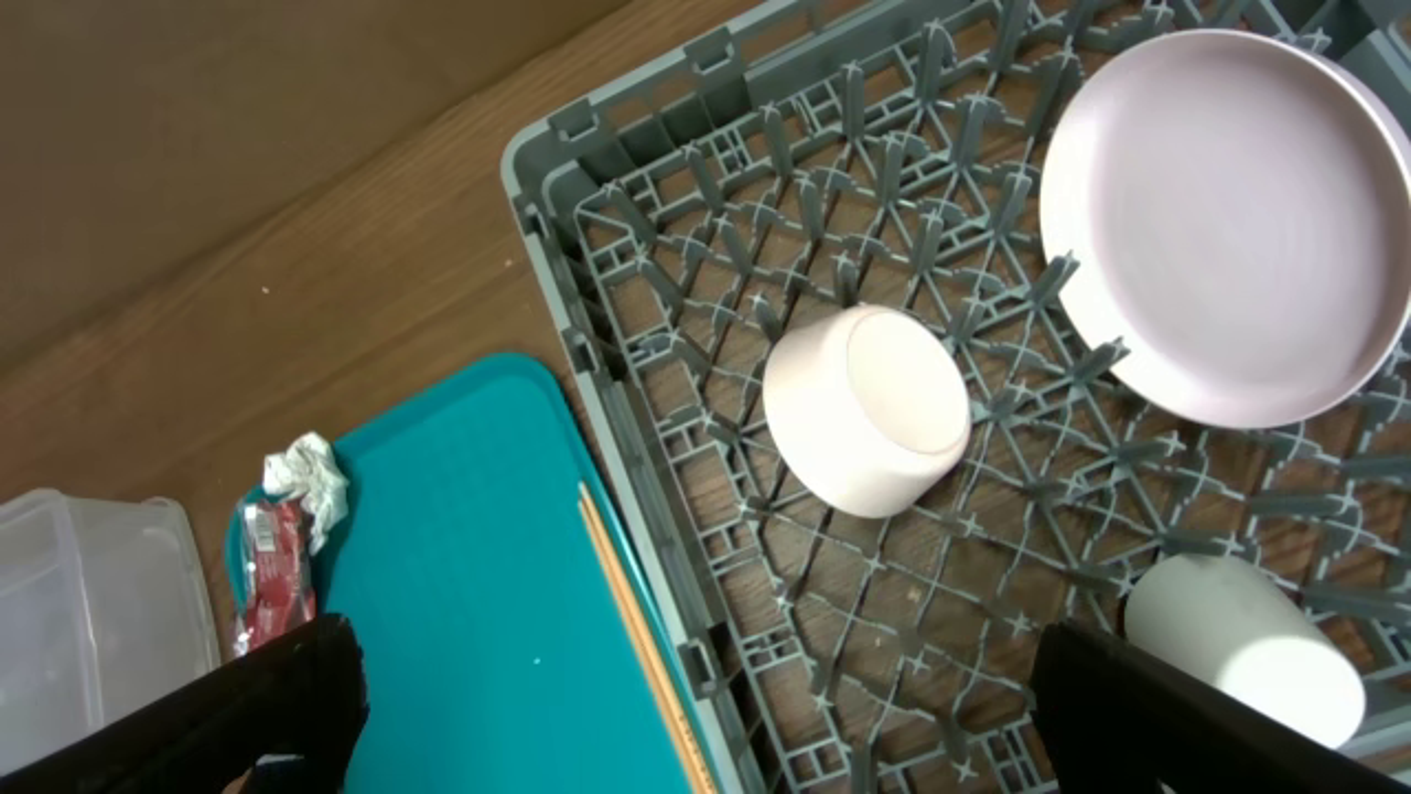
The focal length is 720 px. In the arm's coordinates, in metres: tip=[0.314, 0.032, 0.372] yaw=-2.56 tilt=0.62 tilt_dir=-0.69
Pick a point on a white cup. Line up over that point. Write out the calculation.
White cup: at (865, 384)
Where the gripper would land: (824, 541)
Error right in the image ≈ 0.027 m
Error up in the image ≈ 0.081 m
Image right, in the arm's axes = (cos(yaw), sin(yaw)) = (cos(-2.56), sin(-2.56)) = (-0.836, -0.549)
Image up, in the arm's axes = (-sin(yaw), cos(yaw)) = (0.549, -0.836)
Move = error right × image right + error up × image up = 0.027 × (-0.836, -0.549) + 0.081 × (0.549, -0.836) = (0.022, -0.083) m
Target = tip + move = (0.314, 0.032) + (0.022, -0.083) = (0.336, -0.051) m
Distance to move = √(0.022² + (-0.083)²) = 0.086 m
Lined up before moving (within 0.02 m)? 0.086 ≥ 0.02, so no
